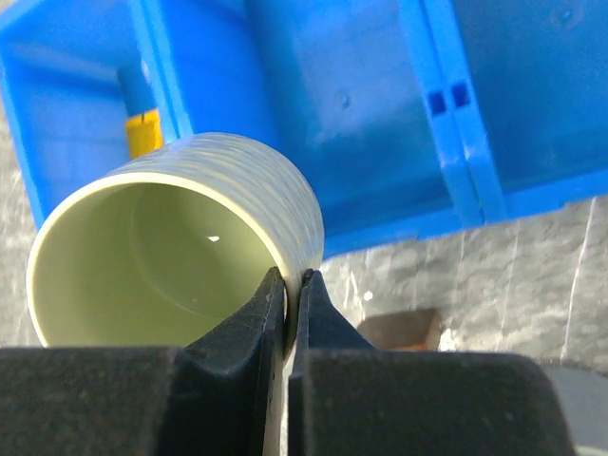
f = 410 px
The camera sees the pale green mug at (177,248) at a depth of 0.192 meters.
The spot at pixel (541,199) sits 0.225 meters from the camera.
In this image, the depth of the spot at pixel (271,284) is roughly 0.123 meters.
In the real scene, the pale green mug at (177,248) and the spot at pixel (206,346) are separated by 0.120 meters, point to point.
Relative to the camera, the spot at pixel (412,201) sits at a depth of 0.303 meters.
